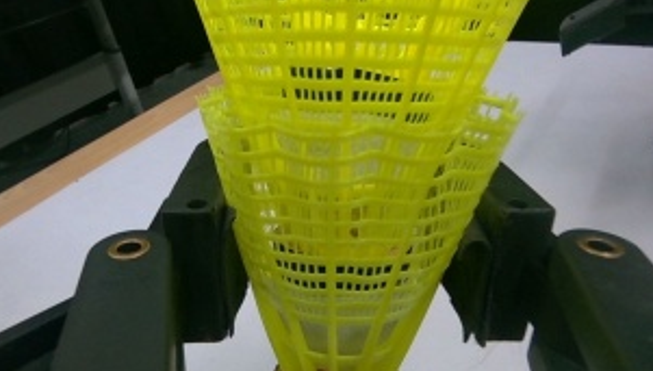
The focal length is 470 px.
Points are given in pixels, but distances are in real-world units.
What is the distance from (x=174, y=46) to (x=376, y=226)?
101.38 inches

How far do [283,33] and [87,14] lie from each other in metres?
1.89

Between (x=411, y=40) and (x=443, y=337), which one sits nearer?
(x=411, y=40)

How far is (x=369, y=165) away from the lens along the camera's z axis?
7.0 cm

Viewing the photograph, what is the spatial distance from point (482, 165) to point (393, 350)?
3.7cm

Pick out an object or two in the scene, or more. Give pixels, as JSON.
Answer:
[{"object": "mesh skirt", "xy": [354, 146]}]

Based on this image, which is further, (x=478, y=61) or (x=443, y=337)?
(x=443, y=337)

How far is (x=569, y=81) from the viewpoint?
1.460ft

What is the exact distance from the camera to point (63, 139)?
6.459 feet

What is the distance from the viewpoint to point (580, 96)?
41.9 centimetres

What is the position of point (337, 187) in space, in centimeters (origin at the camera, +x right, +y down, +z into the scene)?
(0.2, 0.0, 7.1)

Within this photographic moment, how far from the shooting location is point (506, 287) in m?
0.09

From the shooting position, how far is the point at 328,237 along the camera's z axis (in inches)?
2.95

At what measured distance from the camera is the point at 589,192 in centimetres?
31.5

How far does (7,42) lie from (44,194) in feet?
4.89

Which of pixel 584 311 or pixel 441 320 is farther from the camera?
pixel 441 320

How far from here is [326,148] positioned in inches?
2.67

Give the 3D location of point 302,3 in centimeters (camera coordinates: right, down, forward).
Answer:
(-0.3, -2.3, 6.0)
